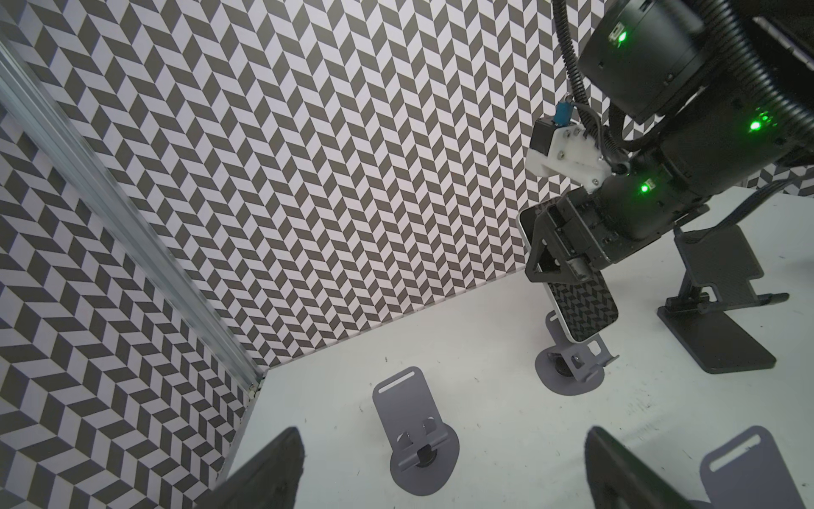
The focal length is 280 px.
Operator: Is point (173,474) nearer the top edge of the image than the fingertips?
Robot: No.
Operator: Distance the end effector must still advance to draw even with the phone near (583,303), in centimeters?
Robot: That'd be 19.5 cm.
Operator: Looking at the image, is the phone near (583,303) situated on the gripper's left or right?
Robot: Right, as far as I can tell.
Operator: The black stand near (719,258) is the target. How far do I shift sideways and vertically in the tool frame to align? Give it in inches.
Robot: You'd move 12.8 in to the right and 1.7 in down.
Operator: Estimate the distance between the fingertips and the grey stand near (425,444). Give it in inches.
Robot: Close to 9.7 in.
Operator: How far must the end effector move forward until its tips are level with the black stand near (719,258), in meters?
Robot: The black stand near (719,258) is 0.234 m ahead.
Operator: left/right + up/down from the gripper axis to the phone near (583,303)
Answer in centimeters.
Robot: To center the phone near (583,303) on the tool axis, the gripper moves 16.0 cm to the right and 7.6 cm down.
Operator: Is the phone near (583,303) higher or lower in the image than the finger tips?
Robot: The phone near (583,303) is higher in the image.
